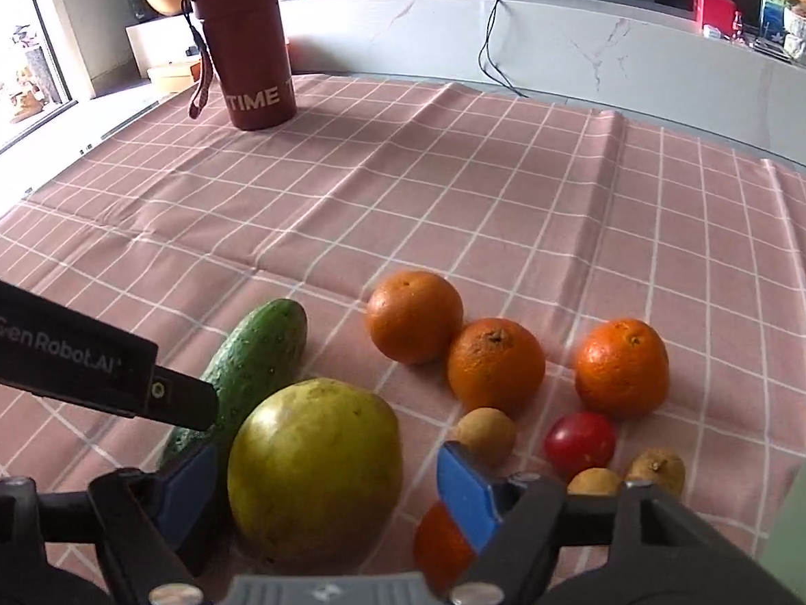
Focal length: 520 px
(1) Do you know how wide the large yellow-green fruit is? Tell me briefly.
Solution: Maybe 5.9 centimetres.
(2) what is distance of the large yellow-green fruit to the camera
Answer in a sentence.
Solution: Its depth is about 15.5 centimetres.
